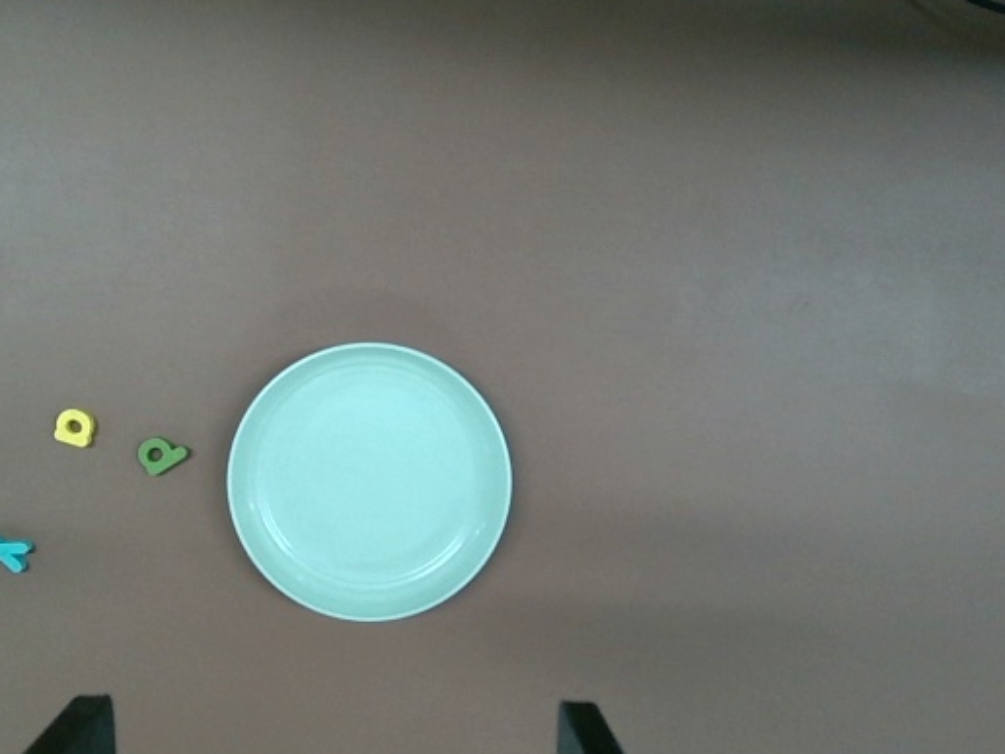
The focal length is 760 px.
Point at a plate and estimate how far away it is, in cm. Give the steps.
Position in the image: (369, 464)
Edge pixels: (228, 482), (511, 482)
Size in pixels = 511 - 228 = 283 px
Real size ≈ 20.0 cm
Distance from the camera = focal length · real size / size in pixels = 760 · 20.0 / 283 = 53.7 cm
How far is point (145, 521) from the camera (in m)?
0.556
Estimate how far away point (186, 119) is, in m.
0.516
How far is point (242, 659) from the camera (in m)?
0.572
